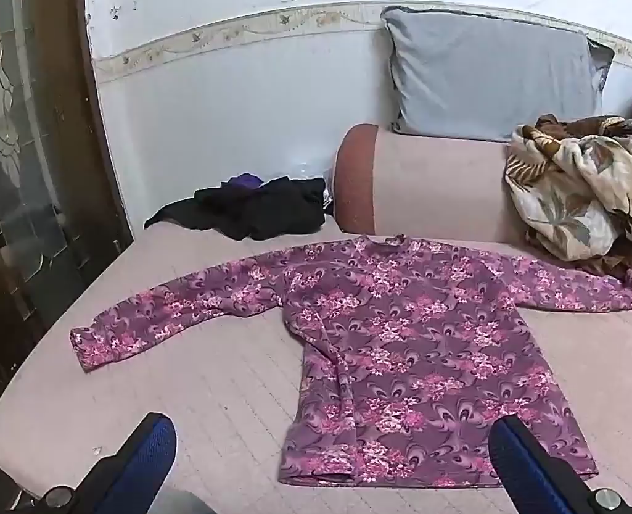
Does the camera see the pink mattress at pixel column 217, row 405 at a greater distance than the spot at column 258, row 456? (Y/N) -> Y
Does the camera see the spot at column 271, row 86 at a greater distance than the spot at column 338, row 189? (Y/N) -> Y
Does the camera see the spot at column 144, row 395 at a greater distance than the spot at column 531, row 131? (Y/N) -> N
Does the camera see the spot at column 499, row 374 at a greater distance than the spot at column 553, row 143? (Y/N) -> N
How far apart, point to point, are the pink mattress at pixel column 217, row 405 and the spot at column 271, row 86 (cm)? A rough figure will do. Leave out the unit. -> 98
